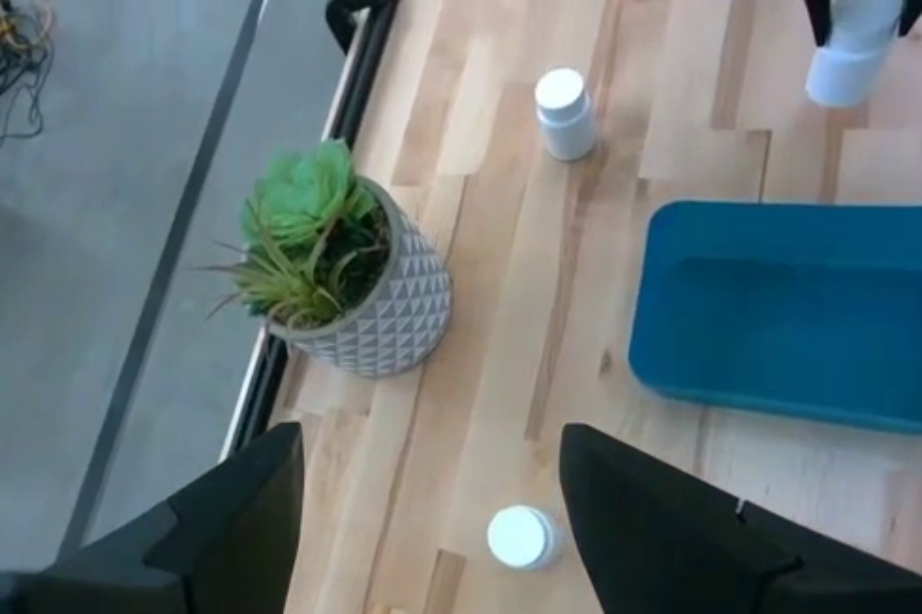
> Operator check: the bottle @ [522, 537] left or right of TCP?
It's right for the bottle @ [522, 537].
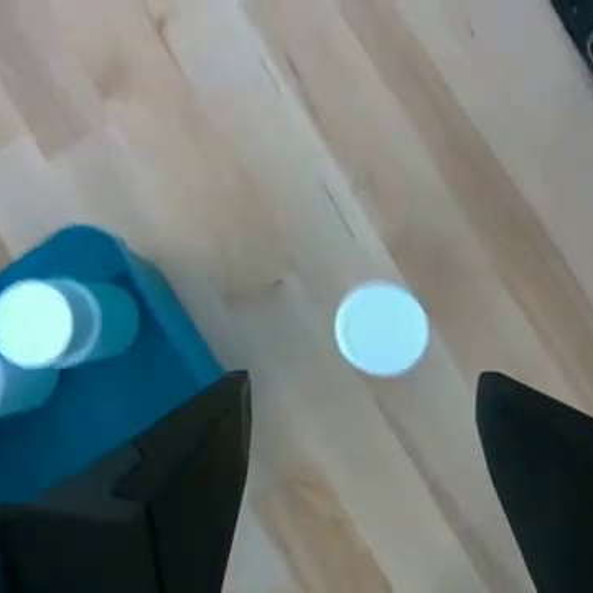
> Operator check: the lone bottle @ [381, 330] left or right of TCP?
It's right for the lone bottle @ [381, 330].
